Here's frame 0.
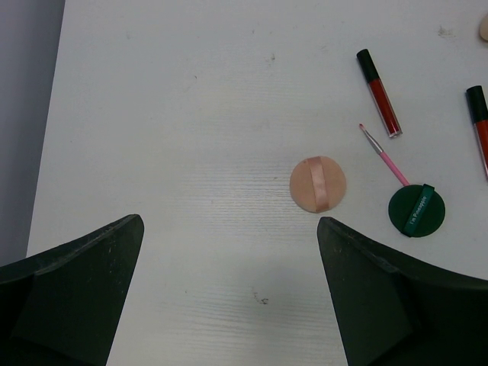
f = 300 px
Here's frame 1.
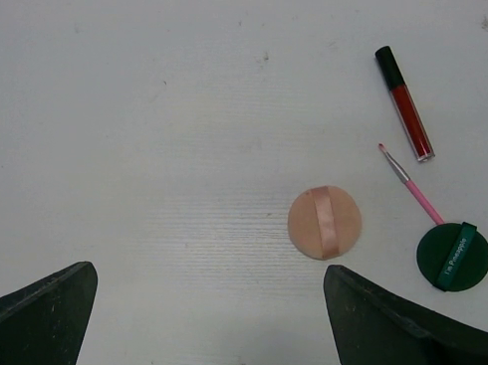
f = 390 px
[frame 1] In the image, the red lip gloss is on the right.
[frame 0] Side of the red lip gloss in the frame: right.
